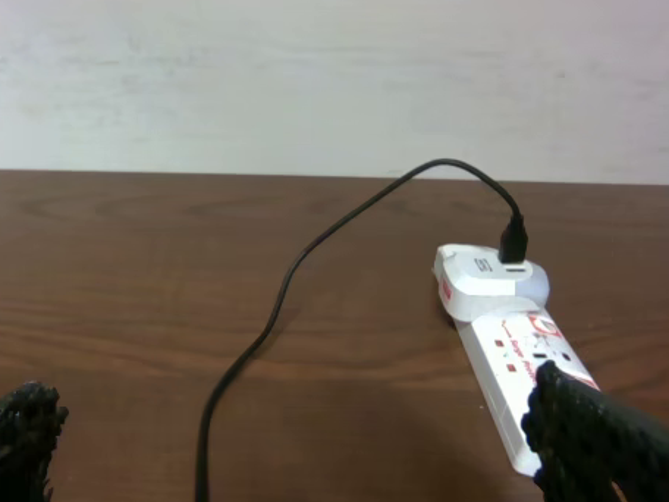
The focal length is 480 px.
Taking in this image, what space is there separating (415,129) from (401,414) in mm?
389

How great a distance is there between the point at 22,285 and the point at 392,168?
439 mm

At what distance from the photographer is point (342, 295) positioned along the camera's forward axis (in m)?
0.405

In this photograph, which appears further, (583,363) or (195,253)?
(195,253)

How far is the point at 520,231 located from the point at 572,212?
0.270 meters

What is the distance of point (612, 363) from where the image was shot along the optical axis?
1.185 ft

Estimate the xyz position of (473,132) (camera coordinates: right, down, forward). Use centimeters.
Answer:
(16.7, -14.5, 60.4)

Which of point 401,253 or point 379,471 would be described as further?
point 401,253

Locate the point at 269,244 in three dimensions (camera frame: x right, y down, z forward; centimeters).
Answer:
(-6.6, -0.7, 46.8)

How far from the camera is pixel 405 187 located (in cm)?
60.6

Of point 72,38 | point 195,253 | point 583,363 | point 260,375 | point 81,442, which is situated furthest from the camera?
point 72,38

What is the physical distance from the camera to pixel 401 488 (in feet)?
0.861

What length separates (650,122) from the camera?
0.611 meters

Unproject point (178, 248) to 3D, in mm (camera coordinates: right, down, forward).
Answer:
(-153, -2, 452)

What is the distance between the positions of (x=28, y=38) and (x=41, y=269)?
0.296 meters

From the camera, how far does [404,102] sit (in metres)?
0.578

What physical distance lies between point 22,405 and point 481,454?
264 mm

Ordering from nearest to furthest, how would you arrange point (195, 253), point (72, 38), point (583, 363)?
point (583, 363) → point (195, 253) → point (72, 38)

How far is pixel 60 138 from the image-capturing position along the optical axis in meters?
0.572

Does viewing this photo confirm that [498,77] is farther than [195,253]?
Yes

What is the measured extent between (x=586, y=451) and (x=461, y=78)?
0.547 m

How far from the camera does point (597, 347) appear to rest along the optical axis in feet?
1.232

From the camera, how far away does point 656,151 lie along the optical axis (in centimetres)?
63.2
